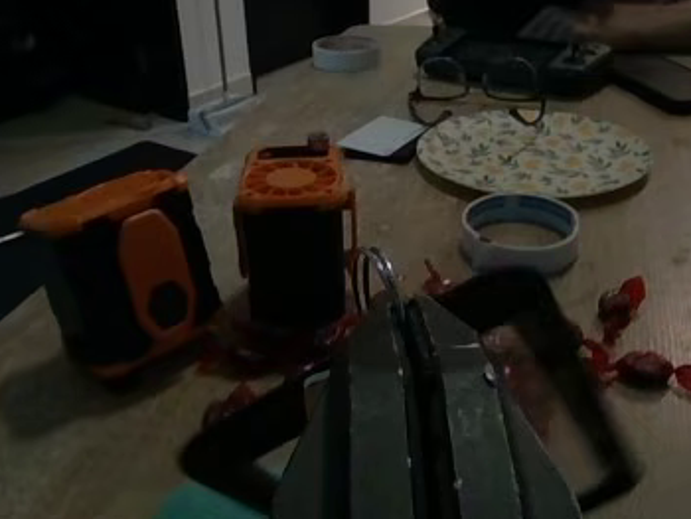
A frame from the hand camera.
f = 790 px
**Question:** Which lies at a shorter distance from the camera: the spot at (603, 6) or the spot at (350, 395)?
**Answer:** the spot at (350, 395)

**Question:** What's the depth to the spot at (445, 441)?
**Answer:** 0.079 meters

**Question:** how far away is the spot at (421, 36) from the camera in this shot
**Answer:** 1.002 meters

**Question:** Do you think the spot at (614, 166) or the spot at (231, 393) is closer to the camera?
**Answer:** the spot at (231, 393)

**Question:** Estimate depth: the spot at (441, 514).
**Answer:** 0.074 meters

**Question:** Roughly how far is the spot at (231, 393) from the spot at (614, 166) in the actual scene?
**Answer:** 0.384 meters

